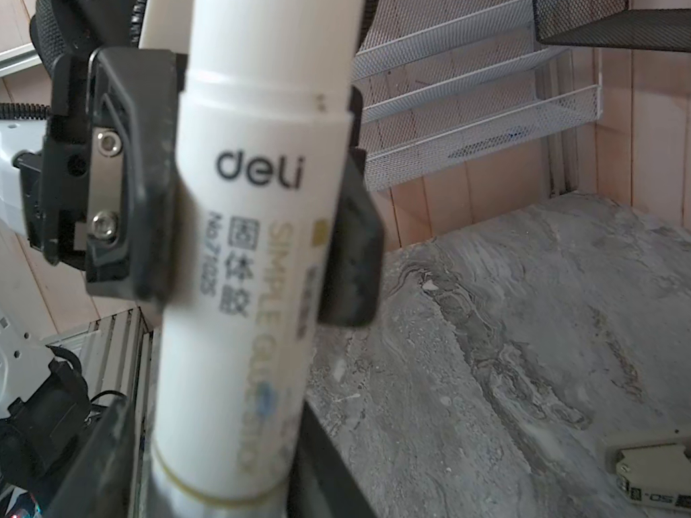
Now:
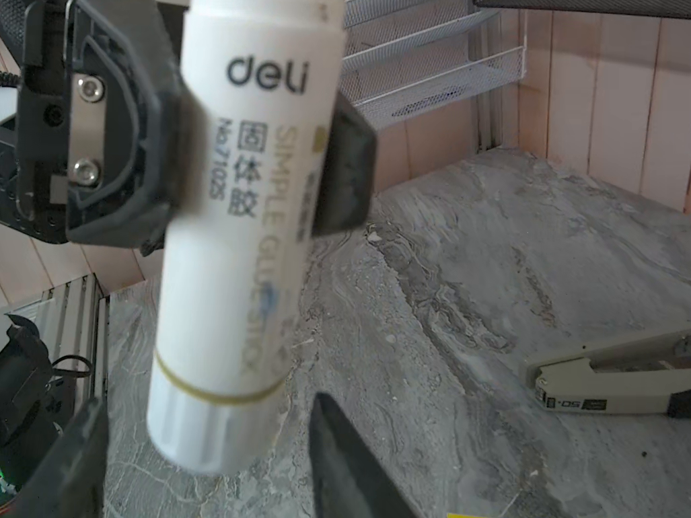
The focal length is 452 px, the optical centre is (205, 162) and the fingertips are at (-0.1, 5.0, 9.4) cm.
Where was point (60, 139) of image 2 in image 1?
[82, 190]
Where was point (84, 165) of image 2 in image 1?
[102, 218]
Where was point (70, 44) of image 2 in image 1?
[92, 98]
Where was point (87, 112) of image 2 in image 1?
[105, 166]
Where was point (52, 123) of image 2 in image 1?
[76, 172]
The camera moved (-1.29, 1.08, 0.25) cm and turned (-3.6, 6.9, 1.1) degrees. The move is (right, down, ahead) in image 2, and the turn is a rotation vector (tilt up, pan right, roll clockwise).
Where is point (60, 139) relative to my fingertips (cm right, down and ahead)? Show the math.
Match in image 1: (82, 190)
Lens distortion: small, but non-square pixels can throw off triangulation
Estimated depth ≈ 13.9 cm
Right of the camera = (x - centre x) · depth / focal length = (60 - 205) · 13.9 / 452 = -4.5 cm
Down from the camera = (y - centre y) · depth / focal length = (139 - 162) · 13.9 / 452 = -0.7 cm
Offset = (right, down, depth) - fingertips = (-4.5, -0.7, 13.9) - (-0.1, 5.0, 9.4) = (-4.4, -5.7, 4.5) cm
Between the fingers? no
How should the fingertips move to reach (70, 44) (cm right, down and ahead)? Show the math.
Match in image 1: (92, 98)
Lens distortion: small, but non-square pixels can throw off triangulation
Estimated depth ≈ 12.8 cm
Right of the camera ≈ -3.8 cm
Down from the camera ≈ -3.1 cm
Offset = (right, down, depth) - fingertips = (-3.8, -3.1, 12.8) - (-0.1, 5.0, 9.4) = (-3.7, -8.1, 3.4) cm
Between the fingers? no
